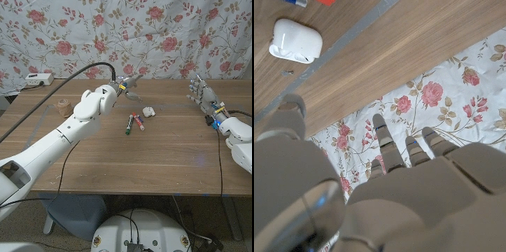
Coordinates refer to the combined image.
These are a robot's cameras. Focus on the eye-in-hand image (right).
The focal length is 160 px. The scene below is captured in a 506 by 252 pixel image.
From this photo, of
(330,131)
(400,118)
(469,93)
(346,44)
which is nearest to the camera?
(346,44)

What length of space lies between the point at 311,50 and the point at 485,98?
0.394 meters

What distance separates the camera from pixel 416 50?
0.342m

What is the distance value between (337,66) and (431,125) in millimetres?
300

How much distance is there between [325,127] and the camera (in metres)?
0.624

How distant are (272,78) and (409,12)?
0.254 meters

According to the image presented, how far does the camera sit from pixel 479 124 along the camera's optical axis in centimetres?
39.6

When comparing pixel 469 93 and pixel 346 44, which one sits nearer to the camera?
pixel 346 44

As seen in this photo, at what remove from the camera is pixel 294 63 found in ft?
0.847

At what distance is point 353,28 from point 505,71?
1.177ft

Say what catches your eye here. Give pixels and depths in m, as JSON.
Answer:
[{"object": "case", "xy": [295, 41], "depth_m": 0.198}]

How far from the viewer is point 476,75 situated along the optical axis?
1.302 feet

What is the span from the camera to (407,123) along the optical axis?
1.612 feet

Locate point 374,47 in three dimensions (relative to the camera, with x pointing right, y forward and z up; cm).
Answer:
(-1.0, 29.1, 13.3)

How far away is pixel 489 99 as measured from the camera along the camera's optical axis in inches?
15.08

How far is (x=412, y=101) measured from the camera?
1.585 ft

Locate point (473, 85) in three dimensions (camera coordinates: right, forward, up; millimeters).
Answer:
(235, 401, 93)

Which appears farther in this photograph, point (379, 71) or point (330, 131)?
point (330, 131)
